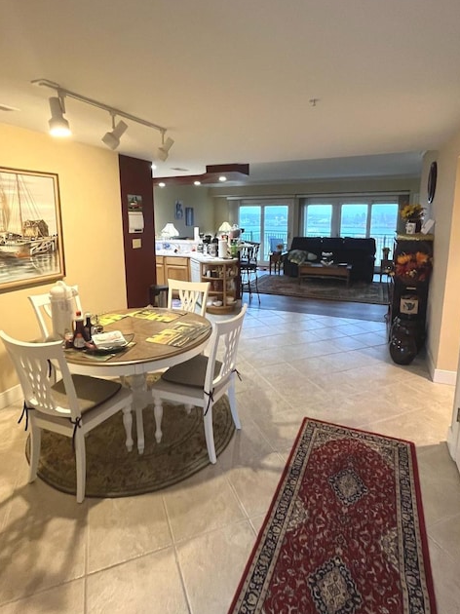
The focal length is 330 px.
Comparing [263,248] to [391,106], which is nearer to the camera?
[391,106]

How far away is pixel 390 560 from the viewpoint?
5.37 ft

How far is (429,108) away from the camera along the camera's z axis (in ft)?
7.18

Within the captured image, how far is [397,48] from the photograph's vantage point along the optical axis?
1.37 m

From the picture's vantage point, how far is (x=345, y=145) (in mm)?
3504

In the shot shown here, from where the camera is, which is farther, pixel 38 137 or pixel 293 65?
pixel 38 137

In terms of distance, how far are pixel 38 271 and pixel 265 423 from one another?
2328 mm

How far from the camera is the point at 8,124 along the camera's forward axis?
2.50 metres

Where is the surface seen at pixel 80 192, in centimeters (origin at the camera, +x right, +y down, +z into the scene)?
(-150, -117, 326)

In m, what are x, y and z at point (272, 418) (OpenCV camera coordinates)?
(0.33, 0.85, 2.71)

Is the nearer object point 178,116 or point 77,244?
point 178,116

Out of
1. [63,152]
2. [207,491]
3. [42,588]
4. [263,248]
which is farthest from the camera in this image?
[263,248]

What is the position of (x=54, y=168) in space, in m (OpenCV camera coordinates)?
(-1.61, -1.28, 2.94)

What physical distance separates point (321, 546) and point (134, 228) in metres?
3.64

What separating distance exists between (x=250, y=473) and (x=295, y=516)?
15.0 inches

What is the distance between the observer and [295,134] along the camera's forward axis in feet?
9.73

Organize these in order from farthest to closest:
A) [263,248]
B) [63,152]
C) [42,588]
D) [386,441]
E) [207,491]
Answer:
[263,248] → [63,152] → [386,441] → [207,491] → [42,588]

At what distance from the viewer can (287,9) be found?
3.63ft

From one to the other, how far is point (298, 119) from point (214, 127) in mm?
709

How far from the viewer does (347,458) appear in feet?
7.43

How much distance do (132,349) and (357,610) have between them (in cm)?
159

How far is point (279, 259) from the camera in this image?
9007mm

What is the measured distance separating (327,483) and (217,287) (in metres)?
3.85
